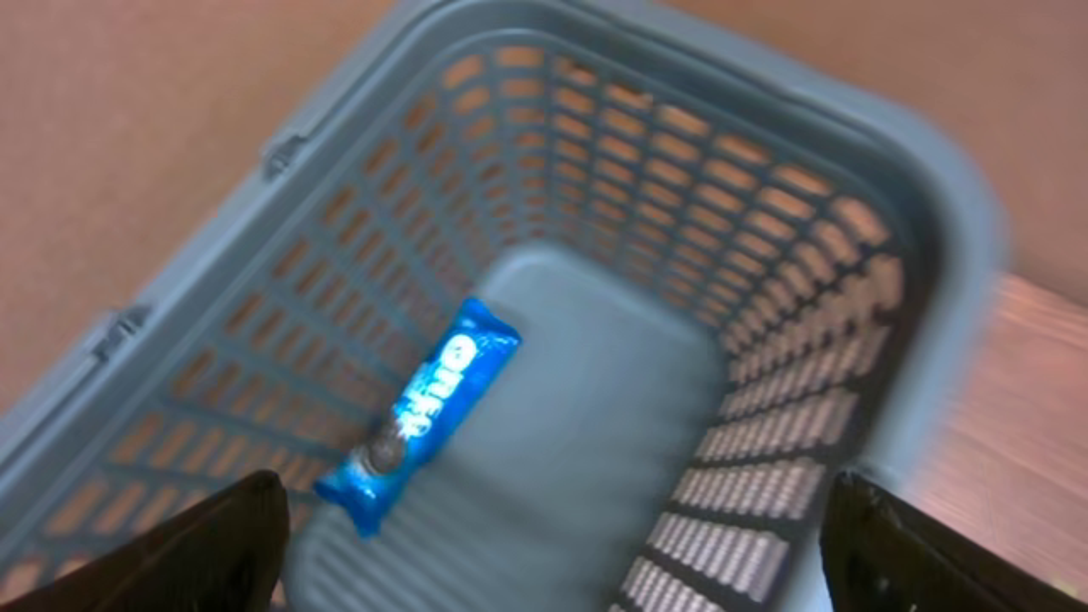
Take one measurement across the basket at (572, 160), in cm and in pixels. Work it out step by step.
Physical size ≈ 34.1 cm
Edges: (135, 305), (985, 305)
Apparent size = 985 − 135 = 850 px
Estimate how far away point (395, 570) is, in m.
0.425
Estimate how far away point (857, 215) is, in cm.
26.4
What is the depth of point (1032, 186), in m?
0.448
